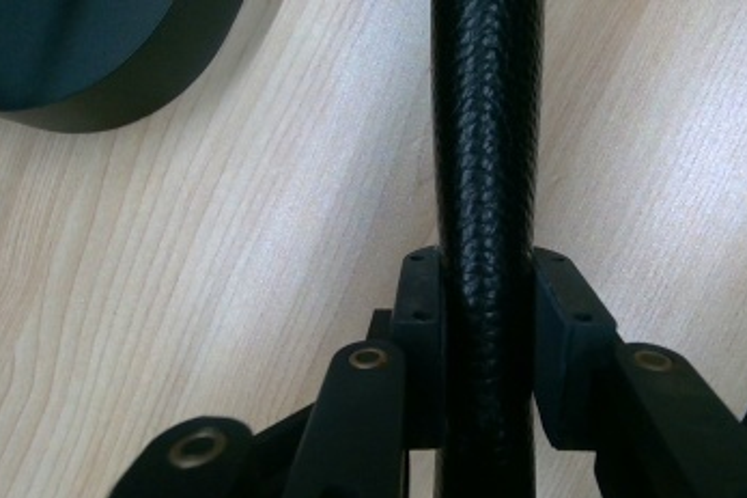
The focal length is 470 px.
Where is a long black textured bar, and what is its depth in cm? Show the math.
Position in the image: (485, 29)
Opposite edges: (444, 258), (530, 258)
Size in pixels = 530 - 444 = 86 px
Physical size ≈ 1.7 cm
Distance from the camera = focal length * physical size / size in pixels = 470 * 1.7 / 86 = 9.3 cm
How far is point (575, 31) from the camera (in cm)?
16.7
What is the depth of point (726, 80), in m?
0.162
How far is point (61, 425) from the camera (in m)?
0.197
